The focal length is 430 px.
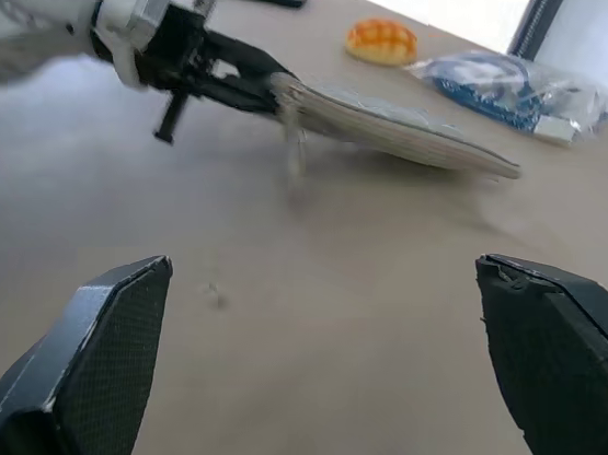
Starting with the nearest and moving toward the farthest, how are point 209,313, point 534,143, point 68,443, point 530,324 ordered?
point 68,443
point 530,324
point 209,313
point 534,143

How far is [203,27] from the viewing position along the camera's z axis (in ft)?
0.973

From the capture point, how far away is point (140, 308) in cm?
8.2

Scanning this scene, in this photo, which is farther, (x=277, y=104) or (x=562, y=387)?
(x=277, y=104)

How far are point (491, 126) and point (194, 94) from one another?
0.333m

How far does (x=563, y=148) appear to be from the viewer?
0.463m

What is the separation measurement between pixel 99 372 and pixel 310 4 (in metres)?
0.819

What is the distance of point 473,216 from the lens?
349 millimetres

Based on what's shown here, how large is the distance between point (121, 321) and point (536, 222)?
0.358 metres

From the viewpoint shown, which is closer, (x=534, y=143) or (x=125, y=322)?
(x=125, y=322)

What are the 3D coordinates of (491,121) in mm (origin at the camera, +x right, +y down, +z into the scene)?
(211, -119, 492)

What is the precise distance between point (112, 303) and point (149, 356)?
0.022 meters

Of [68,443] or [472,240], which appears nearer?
[68,443]

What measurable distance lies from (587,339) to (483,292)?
0.108 feet

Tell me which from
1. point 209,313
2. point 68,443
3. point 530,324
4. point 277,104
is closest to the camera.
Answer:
point 68,443

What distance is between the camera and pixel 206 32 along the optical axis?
11.82 inches

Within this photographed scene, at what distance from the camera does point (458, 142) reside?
0.340m

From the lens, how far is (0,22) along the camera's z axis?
0.250 meters

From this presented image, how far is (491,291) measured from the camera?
0.095 meters

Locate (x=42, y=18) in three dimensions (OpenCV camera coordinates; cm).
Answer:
(-16.1, -13.0, 25.5)

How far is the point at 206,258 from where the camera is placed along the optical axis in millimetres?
270

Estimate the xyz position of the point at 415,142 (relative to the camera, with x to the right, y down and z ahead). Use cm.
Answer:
(8.5, -6.5, 33.3)

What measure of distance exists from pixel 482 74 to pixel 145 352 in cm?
54.5
